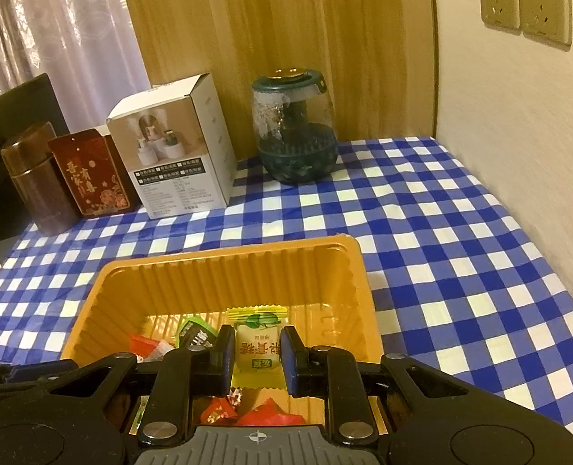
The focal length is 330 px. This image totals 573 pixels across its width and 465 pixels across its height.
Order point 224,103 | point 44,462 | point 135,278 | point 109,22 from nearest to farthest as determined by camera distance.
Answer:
point 44,462 → point 135,278 → point 224,103 → point 109,22

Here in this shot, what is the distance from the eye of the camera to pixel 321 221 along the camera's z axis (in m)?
0.43

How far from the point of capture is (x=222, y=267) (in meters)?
0.32

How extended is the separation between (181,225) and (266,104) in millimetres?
211

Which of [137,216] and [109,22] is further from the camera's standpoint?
[109,22]

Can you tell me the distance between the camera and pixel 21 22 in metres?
0.89

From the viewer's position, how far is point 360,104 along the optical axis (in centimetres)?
55.7

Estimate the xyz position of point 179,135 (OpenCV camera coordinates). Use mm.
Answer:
(-139, -130, 414)

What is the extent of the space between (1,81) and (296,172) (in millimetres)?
1542

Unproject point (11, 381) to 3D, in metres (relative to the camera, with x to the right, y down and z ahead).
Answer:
(-0.162, 0.087, 0.132)

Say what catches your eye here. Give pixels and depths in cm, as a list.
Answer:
- yellow candy packet (258, 340): 13.3 cm
- tray (232, 262): 31.4 cm

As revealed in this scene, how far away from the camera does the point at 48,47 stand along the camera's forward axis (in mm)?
1027

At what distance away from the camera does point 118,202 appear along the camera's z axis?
0.51m

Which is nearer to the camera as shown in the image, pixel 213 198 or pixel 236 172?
pixel 213 198

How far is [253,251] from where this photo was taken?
0.31 metres

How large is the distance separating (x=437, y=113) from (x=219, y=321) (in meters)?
0.54

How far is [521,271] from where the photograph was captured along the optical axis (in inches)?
12.50

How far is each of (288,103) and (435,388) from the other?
0.41m
